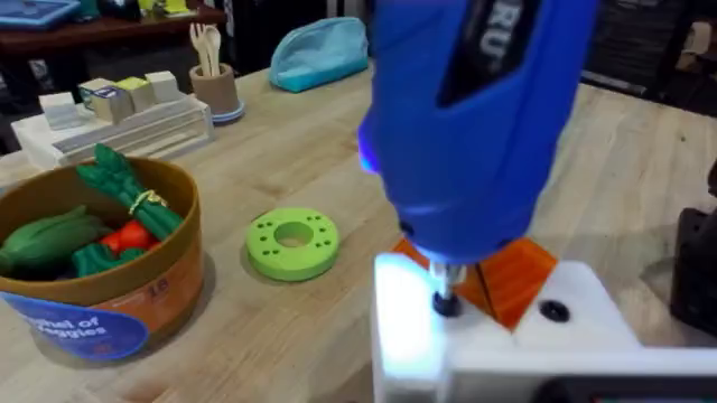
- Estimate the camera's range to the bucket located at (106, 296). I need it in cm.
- 24.7 cm.
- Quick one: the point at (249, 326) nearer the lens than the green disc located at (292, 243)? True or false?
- True.
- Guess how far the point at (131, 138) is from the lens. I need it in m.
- 0.483 m.
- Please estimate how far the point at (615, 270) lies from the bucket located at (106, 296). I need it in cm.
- 44.5 cm.
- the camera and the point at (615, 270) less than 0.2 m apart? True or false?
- False.
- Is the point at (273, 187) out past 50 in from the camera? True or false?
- False.
